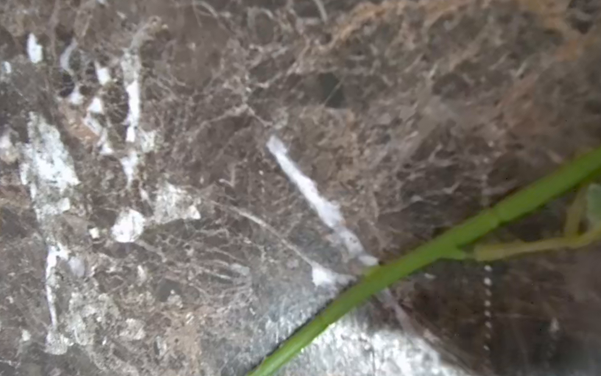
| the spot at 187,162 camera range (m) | 0.140 |
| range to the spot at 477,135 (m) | 0.103 |
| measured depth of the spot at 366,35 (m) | 0.111 |
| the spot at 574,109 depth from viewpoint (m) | 0.094 |
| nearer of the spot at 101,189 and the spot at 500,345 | spot at 500,345 |
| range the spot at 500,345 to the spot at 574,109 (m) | 0.058 |
